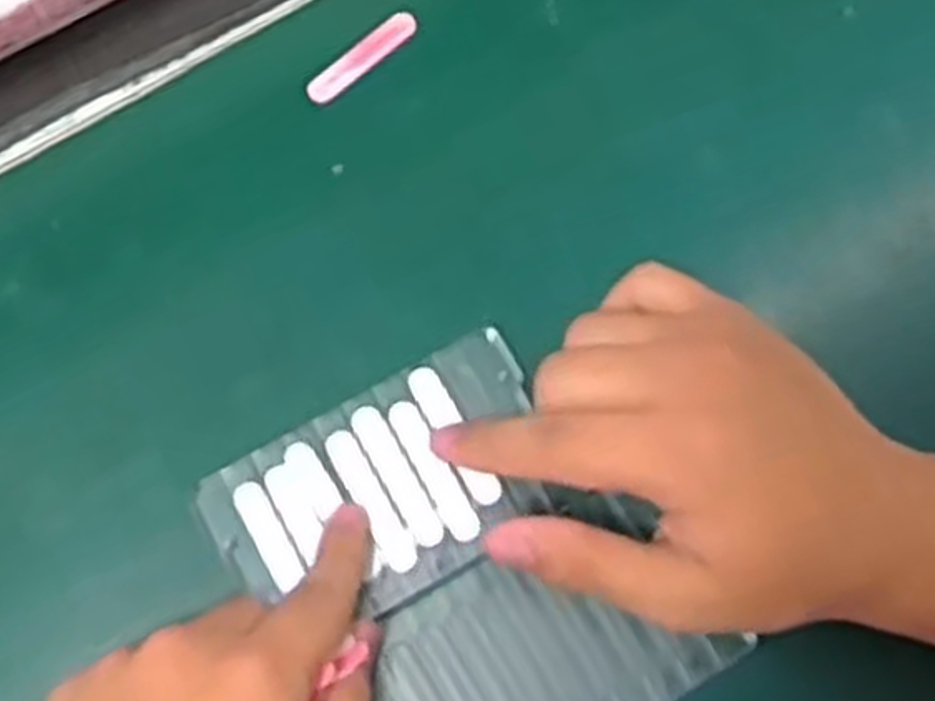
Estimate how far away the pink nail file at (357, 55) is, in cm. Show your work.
Edges: (309, 101), (414, 16)
Physical size ≈ 5.3 cm
Size in the image = √((414 − 309)² + (101 − 16)²) = 135 px
Focal length ≈ 1270 px
Distance from the camera = focal length × physical size / size in the image = 1270 × 5.3 / 135 = 49.9 cm
